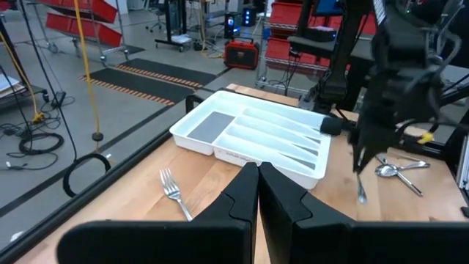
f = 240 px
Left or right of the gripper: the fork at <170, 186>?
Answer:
left
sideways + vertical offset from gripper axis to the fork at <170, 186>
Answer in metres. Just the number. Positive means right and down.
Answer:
[-0.150, 0.219]
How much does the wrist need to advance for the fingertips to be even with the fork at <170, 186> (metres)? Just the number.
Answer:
0.336
